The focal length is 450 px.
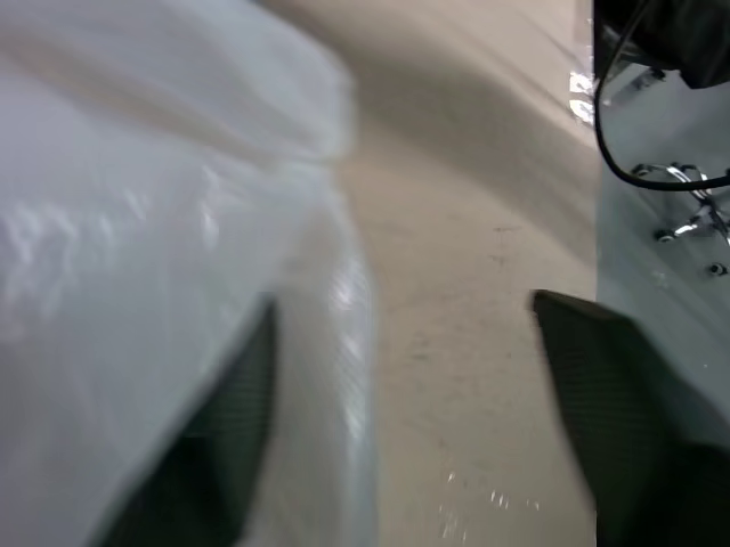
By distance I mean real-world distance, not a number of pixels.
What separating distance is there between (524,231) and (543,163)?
53mm

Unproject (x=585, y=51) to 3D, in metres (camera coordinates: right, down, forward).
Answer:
(0.152, -0.155, 0.307)

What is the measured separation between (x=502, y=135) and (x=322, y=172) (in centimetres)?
11.1

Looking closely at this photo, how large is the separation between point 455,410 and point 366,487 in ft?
0.128

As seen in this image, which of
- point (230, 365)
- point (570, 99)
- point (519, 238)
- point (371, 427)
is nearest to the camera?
point (230, 365)

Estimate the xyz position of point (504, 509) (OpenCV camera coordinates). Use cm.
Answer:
(4.2, 7.0, 13.3)

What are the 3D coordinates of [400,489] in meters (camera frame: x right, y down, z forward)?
(0.010, 0.057, 0.120)

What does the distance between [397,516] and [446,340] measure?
2.19 inches

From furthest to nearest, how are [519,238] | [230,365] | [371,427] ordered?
[519,238] → [371,427] → [230,365]

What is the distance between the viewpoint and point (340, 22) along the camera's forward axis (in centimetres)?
19.2

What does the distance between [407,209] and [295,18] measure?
0.294 feet

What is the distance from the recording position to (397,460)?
0.123m

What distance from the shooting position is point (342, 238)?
14.3 centimetres

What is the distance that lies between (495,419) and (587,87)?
241 mm

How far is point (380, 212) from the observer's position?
0.516 feet

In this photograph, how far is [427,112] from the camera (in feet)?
0.642

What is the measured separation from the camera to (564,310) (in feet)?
0.299

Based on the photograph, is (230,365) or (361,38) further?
(361,38)

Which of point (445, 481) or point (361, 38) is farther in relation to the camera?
point (361, 38)

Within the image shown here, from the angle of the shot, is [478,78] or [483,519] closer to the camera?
[483,519]

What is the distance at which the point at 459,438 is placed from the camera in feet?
0.446

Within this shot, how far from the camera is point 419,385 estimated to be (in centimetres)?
13.6

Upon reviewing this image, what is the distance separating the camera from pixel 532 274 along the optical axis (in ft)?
0.609
